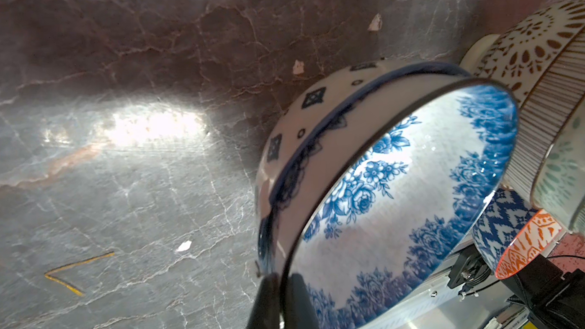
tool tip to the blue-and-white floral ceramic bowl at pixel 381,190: 8.9cm
